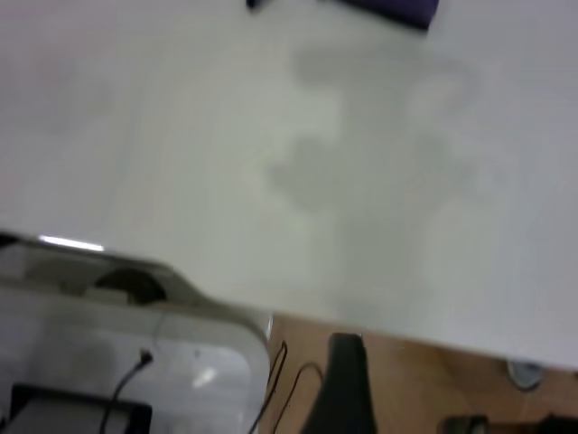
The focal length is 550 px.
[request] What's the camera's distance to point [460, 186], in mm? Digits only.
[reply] 452
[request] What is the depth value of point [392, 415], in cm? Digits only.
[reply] 138.9
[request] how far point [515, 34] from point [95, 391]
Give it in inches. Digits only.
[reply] 26.7
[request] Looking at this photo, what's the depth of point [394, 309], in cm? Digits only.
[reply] 47.6
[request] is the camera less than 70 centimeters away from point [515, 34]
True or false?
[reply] true
